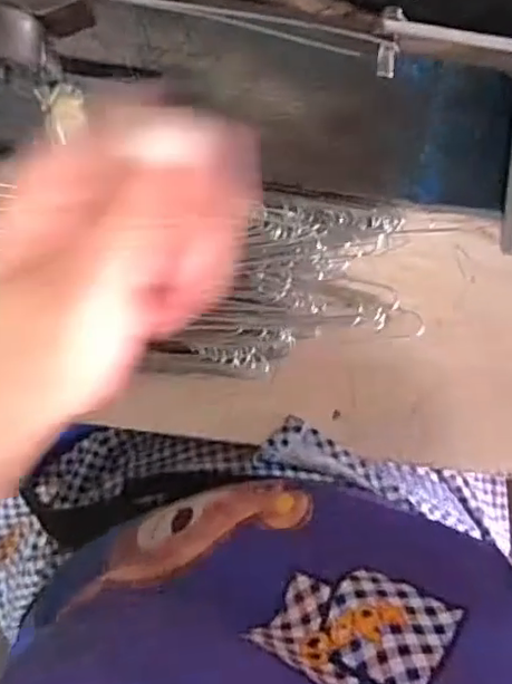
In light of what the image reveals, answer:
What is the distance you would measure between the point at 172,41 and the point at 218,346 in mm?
178

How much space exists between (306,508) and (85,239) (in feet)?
0.64

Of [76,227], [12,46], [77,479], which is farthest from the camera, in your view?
[77,479]

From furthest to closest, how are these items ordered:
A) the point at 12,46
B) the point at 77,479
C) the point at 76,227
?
the point at 77,479
the point at 12,46
the point at 76,227

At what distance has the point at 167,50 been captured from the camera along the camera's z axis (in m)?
0.34

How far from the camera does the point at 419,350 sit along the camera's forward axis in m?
0.41

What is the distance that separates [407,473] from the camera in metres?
0.45

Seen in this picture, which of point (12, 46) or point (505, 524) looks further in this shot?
point (505, 524)

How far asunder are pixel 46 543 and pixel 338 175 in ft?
0.99

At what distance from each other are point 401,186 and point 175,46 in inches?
6.05

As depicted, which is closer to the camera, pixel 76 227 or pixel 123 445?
pixel 76 227

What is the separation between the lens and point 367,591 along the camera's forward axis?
269 mm

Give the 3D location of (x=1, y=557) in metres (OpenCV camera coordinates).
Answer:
(-0.183, 0.149, 0.509)

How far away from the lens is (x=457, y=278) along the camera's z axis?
1.351 ft

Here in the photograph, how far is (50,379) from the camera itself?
0.20m

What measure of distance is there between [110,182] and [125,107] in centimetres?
2.0

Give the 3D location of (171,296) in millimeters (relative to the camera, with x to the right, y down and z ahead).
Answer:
(-26, -16, 200)

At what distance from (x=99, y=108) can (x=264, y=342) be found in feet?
0.78

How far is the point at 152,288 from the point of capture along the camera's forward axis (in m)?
0.19

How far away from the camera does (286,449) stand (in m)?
0.41

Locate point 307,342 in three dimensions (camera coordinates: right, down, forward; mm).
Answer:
(33, -3, 412)

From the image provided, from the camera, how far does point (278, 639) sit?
26.4 cm

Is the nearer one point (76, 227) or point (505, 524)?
point (76, 227)
